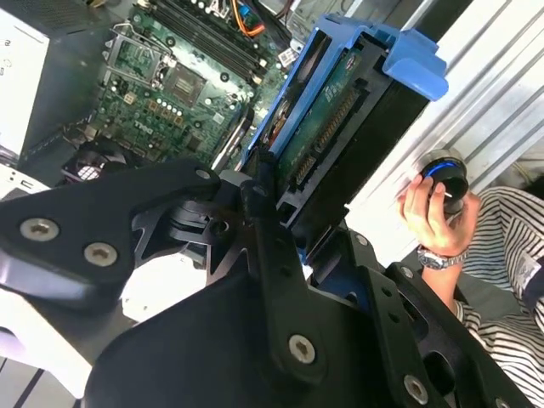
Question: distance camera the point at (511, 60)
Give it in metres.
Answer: 0.413

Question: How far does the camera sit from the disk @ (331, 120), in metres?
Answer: 0.113

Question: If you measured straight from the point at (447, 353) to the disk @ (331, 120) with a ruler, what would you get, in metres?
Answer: 0.078

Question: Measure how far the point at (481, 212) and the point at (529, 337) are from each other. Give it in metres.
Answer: 0.269

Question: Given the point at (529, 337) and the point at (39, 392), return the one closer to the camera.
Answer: point at (529, 337)

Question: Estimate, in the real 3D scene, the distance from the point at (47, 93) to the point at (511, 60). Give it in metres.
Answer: 0.527

